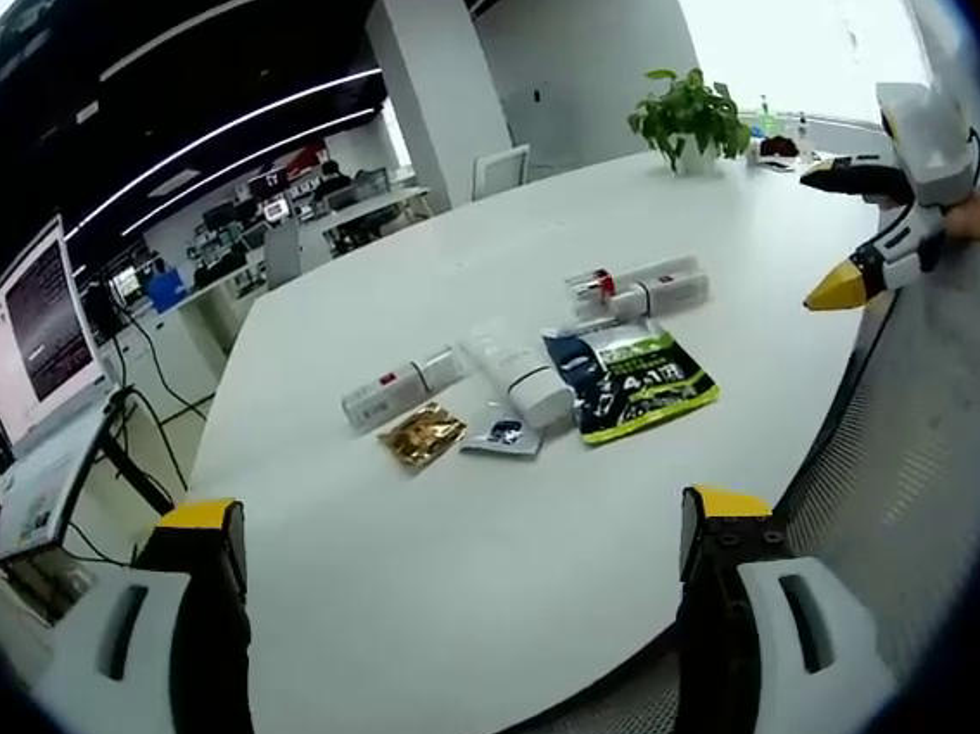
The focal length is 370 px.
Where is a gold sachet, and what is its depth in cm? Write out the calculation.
Position in the image: (422, 434)
Edges: (395, 458), (454, 414)
Span in the image = √((454 - 395)² + (458 - 414)²) = 74 px
True span ≈ 6.3 cm
Distance = focal length · true span / span in the image = 370 · 6.3 / 74 = 31.5 cm
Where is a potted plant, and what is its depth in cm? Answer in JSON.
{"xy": [690, 120], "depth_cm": 72.8}
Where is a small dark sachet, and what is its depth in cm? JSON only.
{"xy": [503, 432], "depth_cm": 27.5}
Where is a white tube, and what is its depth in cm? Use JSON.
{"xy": [517, 375], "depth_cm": 28.9}
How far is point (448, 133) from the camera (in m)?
2.642
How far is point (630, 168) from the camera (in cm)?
111.0
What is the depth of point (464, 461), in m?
0.263
